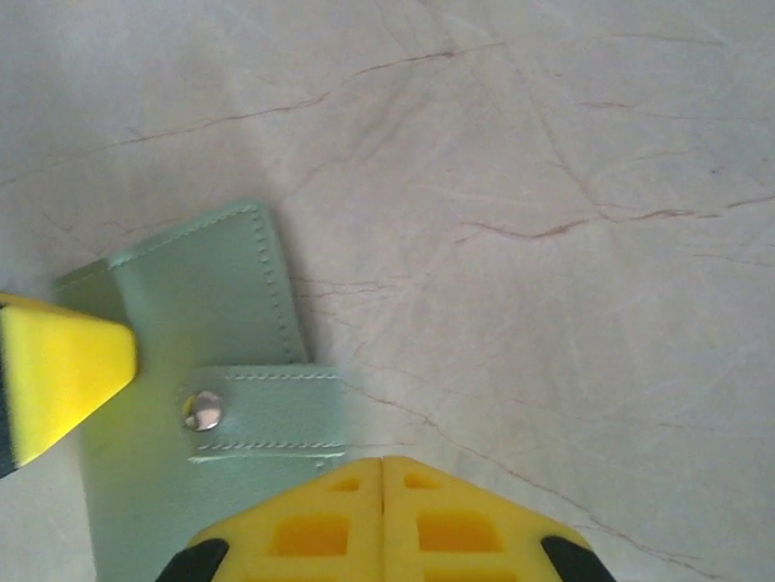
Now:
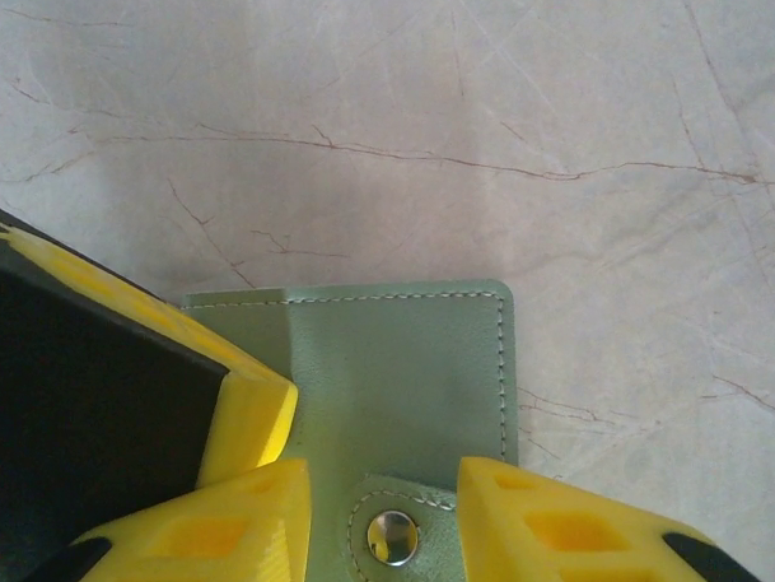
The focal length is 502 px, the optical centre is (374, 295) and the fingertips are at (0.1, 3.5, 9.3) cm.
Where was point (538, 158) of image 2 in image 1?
[290, 94]
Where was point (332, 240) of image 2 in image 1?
[160, 210]
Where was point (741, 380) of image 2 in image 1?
[482, 218]
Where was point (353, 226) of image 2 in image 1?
[172, 194]
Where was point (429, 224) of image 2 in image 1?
[224, 174]
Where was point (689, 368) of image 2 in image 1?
[440, 222]
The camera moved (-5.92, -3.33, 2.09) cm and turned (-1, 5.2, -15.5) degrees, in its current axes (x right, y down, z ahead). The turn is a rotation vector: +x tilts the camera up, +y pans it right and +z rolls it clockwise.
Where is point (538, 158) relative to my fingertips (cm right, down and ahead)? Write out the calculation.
Same point in image 1: (290, 94)
Lens distortion: small
With the camera's turn undone = (290, 94) rotated by (1, -5.2, 15.5) degrees = (302, 59)
Shift in x = 302 - 538 = -236 px
Pixels from centre = 302 - 374 = -72 px
Depth = (focal length * move right - pixels from centre * move ahead) / shift = (502 * (-5.92) - (-72) * 2.09) / (-236) = (-2971.84 - (-150.48)) / (-236) = -2821.36 / (-236) = 12.0 cm
Right of the camera = (x - centre x) * depth / focal length = (538 - 374) * 12.0 / 502 = 3.9 cm
Down from the camera = (y - centre y) * depth / focal length = (158 - 295) * 12.0 / 502 = -3.3 cm
From the fingertips = (right, down, depth) - fingertips = (3.9, -3.3, 12.0) - (0.1, 3.5, 9.3) = (3.8, -6.8, 2.7) cm
If I closed now, would that point be between the fingertips? no
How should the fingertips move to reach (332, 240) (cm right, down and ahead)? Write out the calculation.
Same point in image 1: (160, 210)
Lens distortion: small
With the camera's turn undone = (160, 210) rotated by (1, -5.2, 15.5) degrees = (137, 134)
Shift in x = 137 - 332 = -195 px
Pixels from centre = 137 - 374 = -237 px
Depth = (focal length * move right - pixels from centre * move ahead) / shift = (502 * (-5.92) - (-237) * 2.09) / (-195) = (-2971.84 - (-495.33)) / (-195) = -2476.51 / (-195) = 12.7 cm
Right of the camera = (x - centre x) * depth / focal length = (332 - 374) * 12.7 / 502 = -1.1 cm
Down from the camera = (y - centre y) * depth / focal length = (240 - 295) * 12.7 / 502 = -1.4 cm
From the fingertips = (right, down, depth) - fingertips = (-1.1, -1.4, 12.7) - (0.1, 3.5, 9.3) = (-1.2, -4.9, 3.4) cm
If I closed now, would that point be between the fingertips? no
